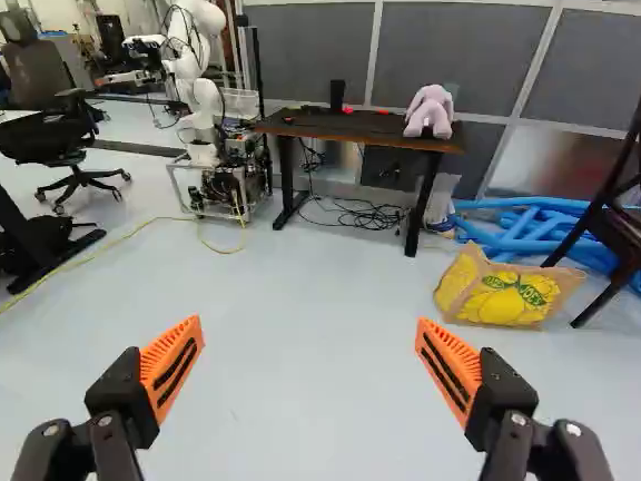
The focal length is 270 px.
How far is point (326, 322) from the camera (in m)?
1.238
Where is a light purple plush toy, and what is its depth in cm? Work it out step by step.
Location: (429, 109)
Opposite edges: (427, 135), (431, 84)
Apparent size = √((431 - 427)² + (135 - 84)²) = 51 px
True size ≈ 23.8 cm
Distance from the camera = focal length · true size / apparent size = 270 · 23.8 / 51 = 126.0 cm
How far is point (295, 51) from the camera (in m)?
1.609
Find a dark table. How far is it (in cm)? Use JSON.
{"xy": [372, 126], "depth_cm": 141.6}
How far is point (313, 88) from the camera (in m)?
1.704
